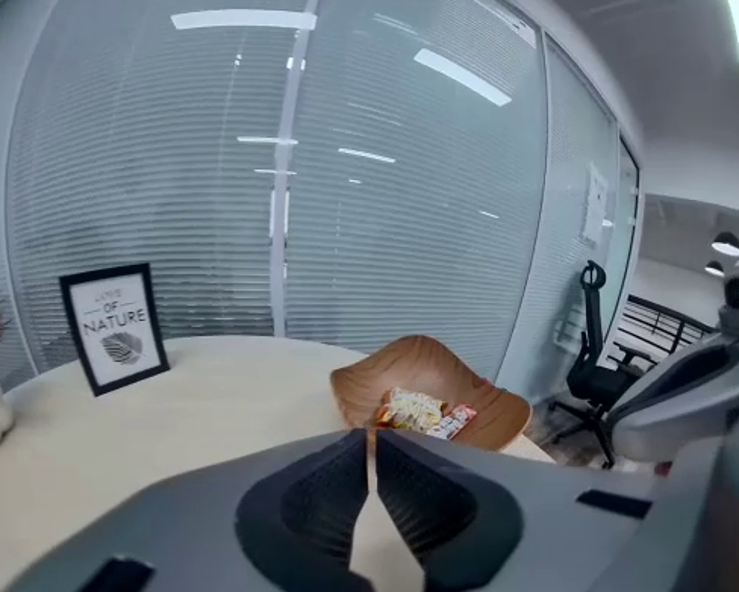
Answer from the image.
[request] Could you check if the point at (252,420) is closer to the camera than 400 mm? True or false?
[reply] True
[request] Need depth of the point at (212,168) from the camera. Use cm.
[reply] 51.3
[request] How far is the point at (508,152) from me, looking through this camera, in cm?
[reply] 77.7
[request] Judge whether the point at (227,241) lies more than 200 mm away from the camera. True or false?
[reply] True
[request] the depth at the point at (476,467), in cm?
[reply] 5.5
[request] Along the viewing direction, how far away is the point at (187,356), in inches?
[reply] 15.4
